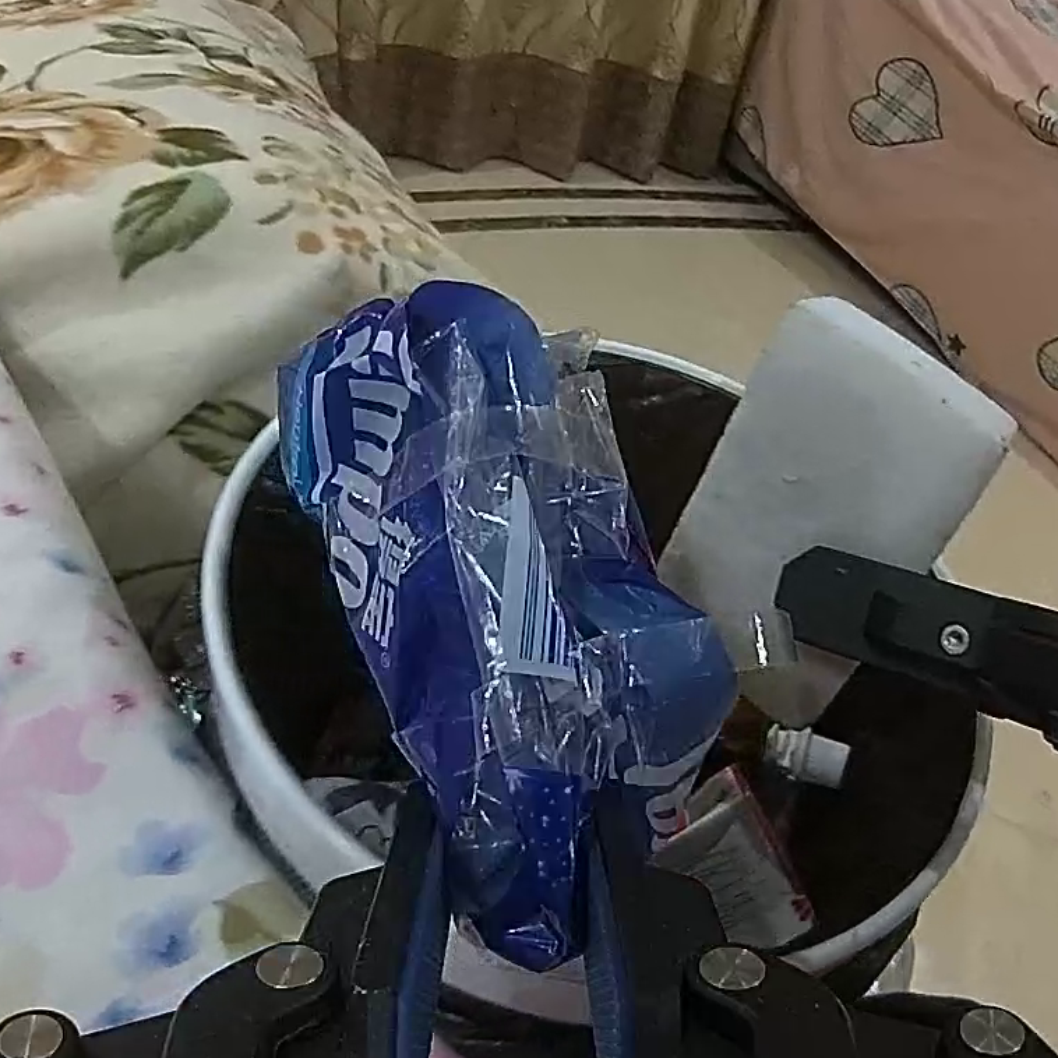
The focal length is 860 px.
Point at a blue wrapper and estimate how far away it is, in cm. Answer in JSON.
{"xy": [448, 448], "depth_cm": 11.3}
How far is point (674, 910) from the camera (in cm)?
8.6
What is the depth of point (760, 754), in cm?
25.7
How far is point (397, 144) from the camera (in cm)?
150.1
